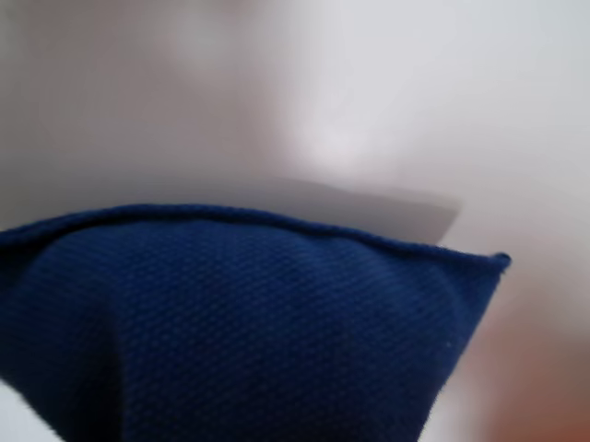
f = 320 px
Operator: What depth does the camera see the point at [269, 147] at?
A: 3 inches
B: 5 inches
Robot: A: 3 inches
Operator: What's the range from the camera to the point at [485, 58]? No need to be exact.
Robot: 3 inches
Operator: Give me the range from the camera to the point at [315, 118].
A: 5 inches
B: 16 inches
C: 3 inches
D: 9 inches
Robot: C: 3 inches
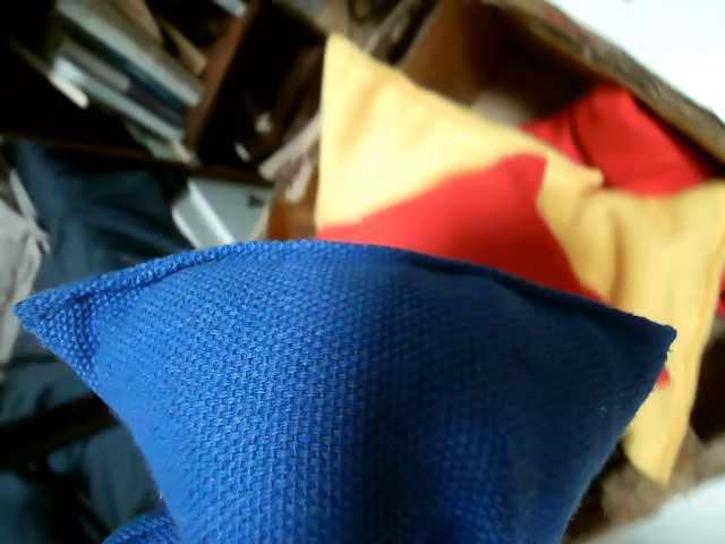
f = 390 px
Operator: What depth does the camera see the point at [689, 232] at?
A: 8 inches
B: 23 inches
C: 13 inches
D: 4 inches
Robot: D: 4 inches
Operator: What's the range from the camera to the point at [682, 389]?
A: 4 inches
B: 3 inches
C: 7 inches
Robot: A: 4 inches
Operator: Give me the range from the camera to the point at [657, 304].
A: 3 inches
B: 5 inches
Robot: B: 5 inches
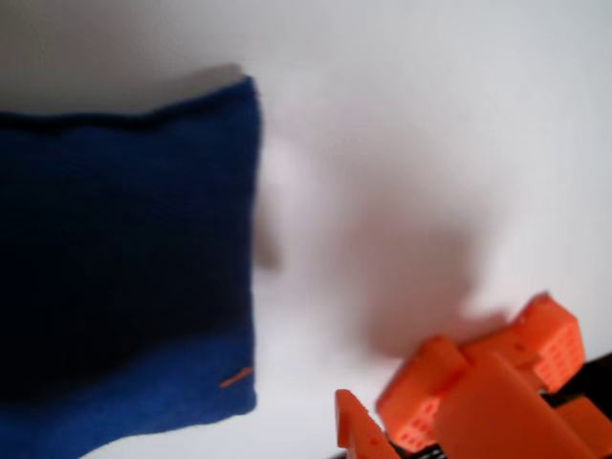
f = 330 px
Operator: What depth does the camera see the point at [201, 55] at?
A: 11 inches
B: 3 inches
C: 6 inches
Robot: B: 3 inches
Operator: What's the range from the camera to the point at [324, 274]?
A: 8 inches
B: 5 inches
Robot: B: 5 inches
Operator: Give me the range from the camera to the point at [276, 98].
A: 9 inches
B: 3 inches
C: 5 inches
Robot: B: 3 inches
